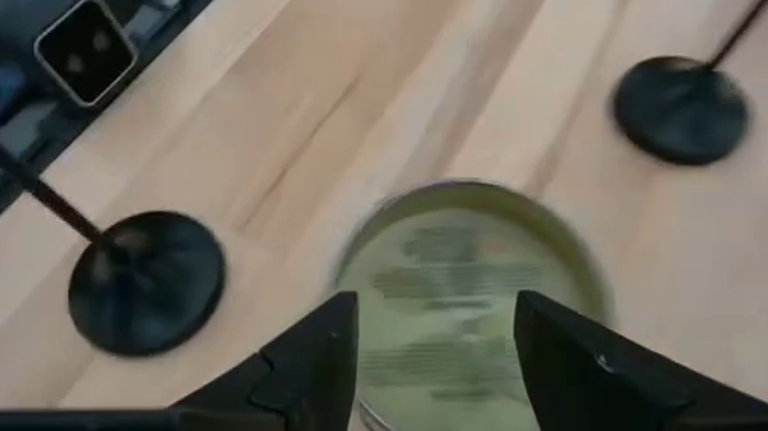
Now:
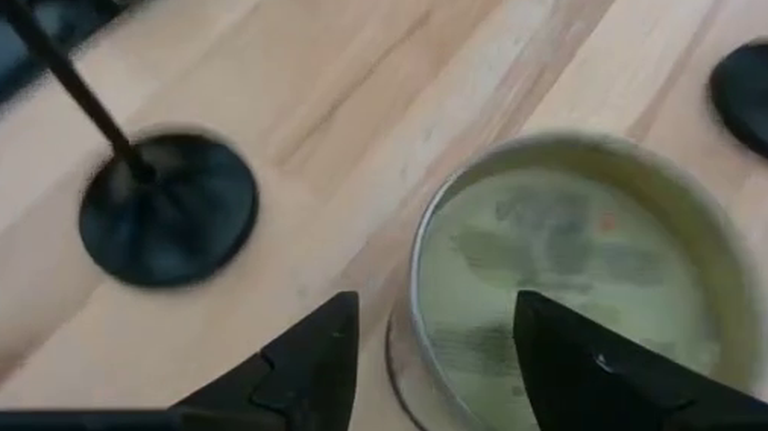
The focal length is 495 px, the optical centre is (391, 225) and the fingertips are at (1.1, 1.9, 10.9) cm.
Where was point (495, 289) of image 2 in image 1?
[408, 315]
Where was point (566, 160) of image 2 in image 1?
[460, 199]
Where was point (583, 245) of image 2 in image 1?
[479, 269]
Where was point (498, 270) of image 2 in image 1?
[410, 299]
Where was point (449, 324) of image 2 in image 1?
[372, 350]
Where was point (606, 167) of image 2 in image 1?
[493, 202]
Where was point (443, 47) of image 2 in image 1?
[373, 108]
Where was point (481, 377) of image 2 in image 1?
[404, 389]
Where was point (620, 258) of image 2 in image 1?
[509, 276]
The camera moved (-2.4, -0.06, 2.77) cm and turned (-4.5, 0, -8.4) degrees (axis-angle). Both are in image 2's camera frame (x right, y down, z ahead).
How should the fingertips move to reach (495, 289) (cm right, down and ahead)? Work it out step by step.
Match in image 1: (408, 315)
Lens distortion: small
With the camera's turn undone = (408, 315) rotated by (4.5, 0, 8.4) degrees = (397, 277)
Parallax in x = 397 - 495 = -98 px
Pixels from centre = 397 - 391 = 6 px
Depth = (focal length * move right - pixels from centre * move ahead) / parallax = (495 * (-2.4) - 6 * 2.77) / (-98) = (-1188 - 16.62) / (-98) = -1204.62 / (-98) = 12.3 cm
Right of the camera = (x - centre x) * depth / focal length = (495 - 391) * 12.3 / 495 = 2.6 cm
Down from the camera = (y - centre y) * depth / focal length = (289 - 225) * 12.3 / 495 = 1.6 cm
Offset = (right, down, depth) - fingertips = (2.6, 1.6, 12.3) - (1.1, 1.9, 10.9) = (1.5, -0.3, 1.4) cm
Would closing now pinch that exact spot? maybe
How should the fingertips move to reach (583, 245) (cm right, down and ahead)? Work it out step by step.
Match in image 1: (479, 269)
Lens distortion: small
With the camera's turn undone = (479, 269) rotated by (4.5, 0, 8.4) degrees = (474, 242)
Parallax in x = 474 - 583 = -109 px
Pixels from centre = 474 - 391 = 83 px
Depth = (focal length * move right - pixels from centre * move ahead) / parallax = (495 * (-2.4) - 83 * 2.77) / (-109) = (-1188 - 229.91) / (-109) = -1417.91 / (-109) = 13.0 cm
Right of the camera = (x - centre x) * depth / focal length = (583 - 391) * 13.0 / 495 = 5.0 cm
Down from the camera = (y - centre y) * depth / focal length = (245 - 225) * 13.0 / 495 = 0.5 cm
Offset = (right, down, depth) - fingertips = (5.0, 0.5, 13.0) - (1.1, 1.9, 10.9) = (3.9, -1.4, 2.1) cm
Would closing now pinch that exact spot? no
